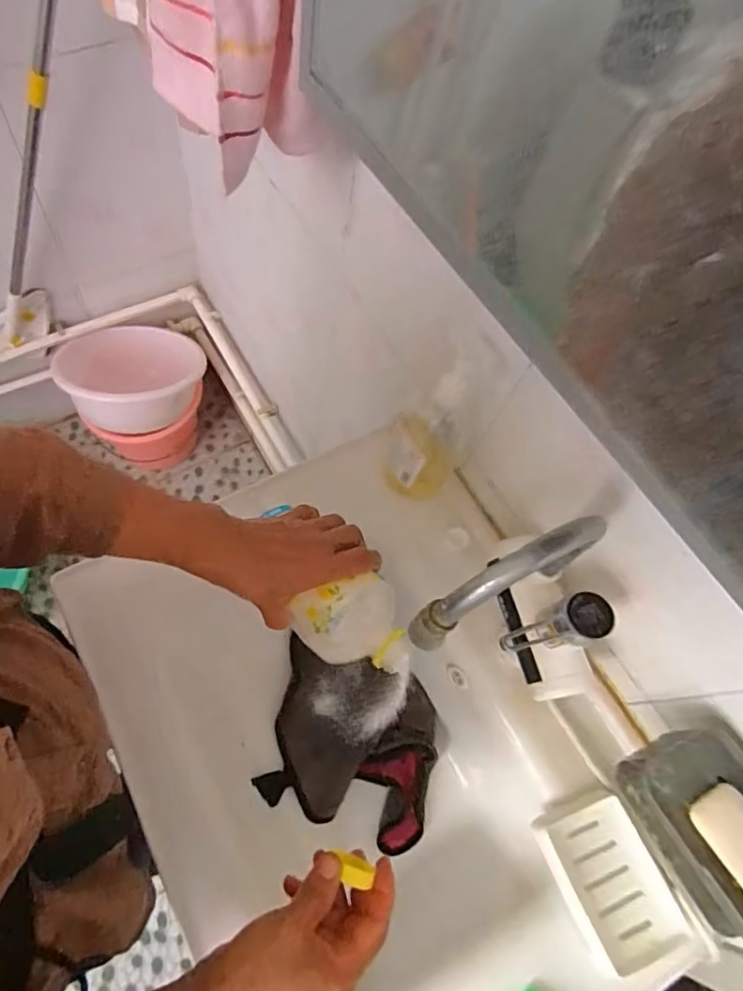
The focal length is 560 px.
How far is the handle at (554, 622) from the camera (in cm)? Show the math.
Edges: (500, 641), (615, 615)
Actual size ≈ 10.0 cm
Apparent size = sqrt((615 - 500)^2 + (641 - 615)^2) = 118 px
Distance = focal length * actual size / apparent size = 560 * 10.0 / 118 = 47.5 cm
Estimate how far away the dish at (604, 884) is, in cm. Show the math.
Edges: (562, 803), (654, 966)
Actual size ≈ 17.1 cm
Apparent size = sqrt((654 - 562)^2 + (966 - 803)^2) = 187 px
Distance = focal length * actual size / apparent size = 560 * 17.1 / 187 = 51.2 cm
